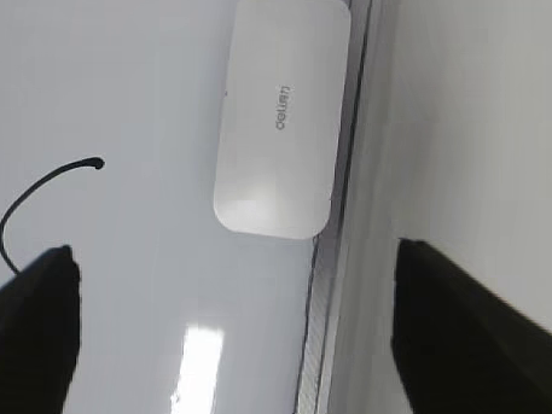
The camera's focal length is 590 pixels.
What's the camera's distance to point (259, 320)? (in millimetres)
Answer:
334 millimetres
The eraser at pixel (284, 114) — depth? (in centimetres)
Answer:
31.7 centimetres
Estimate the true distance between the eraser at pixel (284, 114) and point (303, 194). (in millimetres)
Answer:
45 millimetres
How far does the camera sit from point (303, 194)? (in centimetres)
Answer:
31.5 centimetres
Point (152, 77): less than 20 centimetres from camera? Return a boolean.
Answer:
False
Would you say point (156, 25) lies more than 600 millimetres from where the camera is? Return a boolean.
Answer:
False
